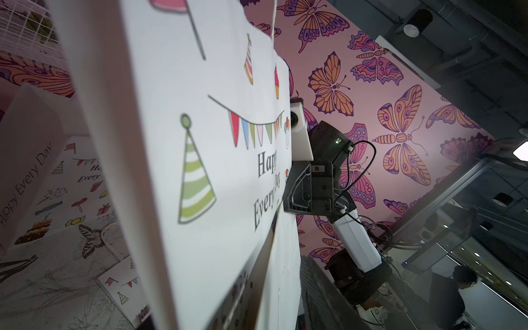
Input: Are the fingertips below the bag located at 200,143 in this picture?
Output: Yes.
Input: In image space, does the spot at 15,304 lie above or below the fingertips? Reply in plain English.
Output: In the image, the spot at 15,304 is below the fingertips.
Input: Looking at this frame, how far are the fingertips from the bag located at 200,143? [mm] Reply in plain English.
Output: Right now, the bag located at 200,143 is 72 millimetres from the gripper tips.
